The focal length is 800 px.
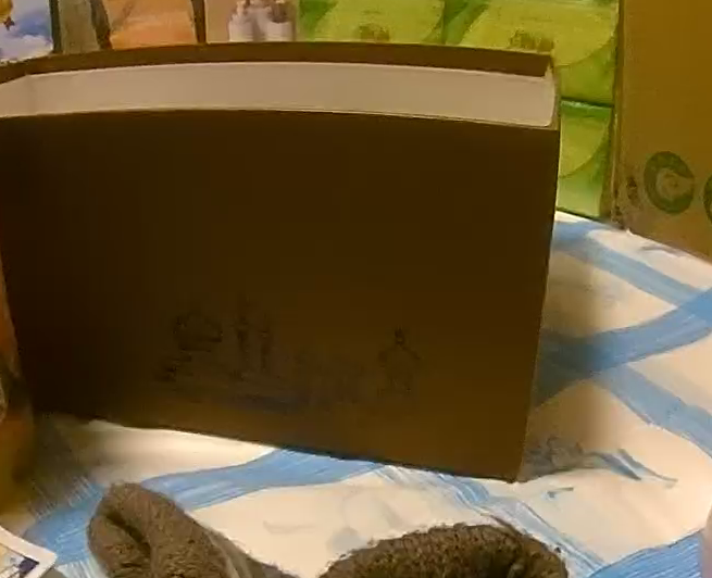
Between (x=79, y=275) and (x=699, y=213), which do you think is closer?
(x=79, y=275)

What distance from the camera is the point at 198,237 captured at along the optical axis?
25.5cm

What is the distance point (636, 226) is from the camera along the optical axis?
529 mm

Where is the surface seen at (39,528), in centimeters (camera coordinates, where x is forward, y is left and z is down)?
(23.2, 9.9, 7.2)

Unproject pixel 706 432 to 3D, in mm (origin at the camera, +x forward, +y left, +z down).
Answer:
(293, -137, 49)

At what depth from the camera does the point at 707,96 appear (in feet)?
1.491

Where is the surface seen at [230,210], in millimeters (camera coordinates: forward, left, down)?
(249, 38, -25)

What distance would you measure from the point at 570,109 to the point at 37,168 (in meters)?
0.393

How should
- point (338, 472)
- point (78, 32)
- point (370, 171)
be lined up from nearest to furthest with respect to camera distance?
point (370, 171) < point (338, 472) < point (78, 32)

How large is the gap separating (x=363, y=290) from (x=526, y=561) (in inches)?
4.64

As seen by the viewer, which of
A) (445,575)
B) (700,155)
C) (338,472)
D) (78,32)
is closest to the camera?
(445,575)

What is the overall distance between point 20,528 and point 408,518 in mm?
122

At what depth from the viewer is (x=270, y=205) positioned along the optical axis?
0.246m

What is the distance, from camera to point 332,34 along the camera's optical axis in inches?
24.96

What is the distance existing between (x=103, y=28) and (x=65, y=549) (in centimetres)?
73.5

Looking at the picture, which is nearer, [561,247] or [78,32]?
[561,247]

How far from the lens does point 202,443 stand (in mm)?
279

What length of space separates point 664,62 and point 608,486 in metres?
0.322

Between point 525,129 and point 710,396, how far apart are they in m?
0.166

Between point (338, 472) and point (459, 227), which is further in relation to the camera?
point (338, 472)

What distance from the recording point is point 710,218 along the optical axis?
0.474 meters

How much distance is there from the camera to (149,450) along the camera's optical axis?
274 millimetres

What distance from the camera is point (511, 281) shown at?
23.8cm
